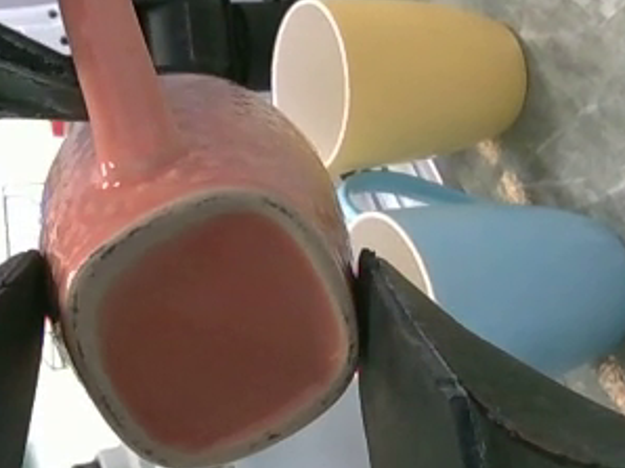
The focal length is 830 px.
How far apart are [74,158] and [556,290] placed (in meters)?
0.234

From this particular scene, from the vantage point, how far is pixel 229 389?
13.1cm

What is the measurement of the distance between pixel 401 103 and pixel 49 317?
0.246 m

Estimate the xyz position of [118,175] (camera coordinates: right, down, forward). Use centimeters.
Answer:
(-3.1, -0.9, 12.9)

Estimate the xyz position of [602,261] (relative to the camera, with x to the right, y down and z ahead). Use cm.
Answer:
(11.7, 1.0, 34.9)

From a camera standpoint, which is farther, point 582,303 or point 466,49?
point 466,49

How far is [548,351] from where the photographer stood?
330mm

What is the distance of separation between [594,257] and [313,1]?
160 mm

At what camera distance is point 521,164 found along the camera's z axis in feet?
1.348

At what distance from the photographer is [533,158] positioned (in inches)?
15.84

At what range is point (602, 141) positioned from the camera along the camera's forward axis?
0.360m

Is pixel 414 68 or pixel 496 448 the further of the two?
pixel 414 68

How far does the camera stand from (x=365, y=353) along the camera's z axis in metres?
0.131

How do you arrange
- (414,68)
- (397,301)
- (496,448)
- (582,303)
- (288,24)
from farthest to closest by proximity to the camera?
(288,24)
(414,68)
(582,303)
(397,301)
(496,448)

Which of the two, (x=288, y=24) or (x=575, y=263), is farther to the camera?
(x=288, y=24)

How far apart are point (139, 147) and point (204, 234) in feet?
0.062

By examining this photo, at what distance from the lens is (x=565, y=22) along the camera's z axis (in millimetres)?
371

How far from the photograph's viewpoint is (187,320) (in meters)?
0.126

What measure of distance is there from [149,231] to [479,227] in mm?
227

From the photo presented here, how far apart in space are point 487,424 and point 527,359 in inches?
10.11

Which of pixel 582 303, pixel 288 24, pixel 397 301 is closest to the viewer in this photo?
pixel 397 301

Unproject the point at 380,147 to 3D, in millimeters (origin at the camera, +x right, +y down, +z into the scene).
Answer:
(30, -39, 370)

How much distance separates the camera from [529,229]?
0.341m
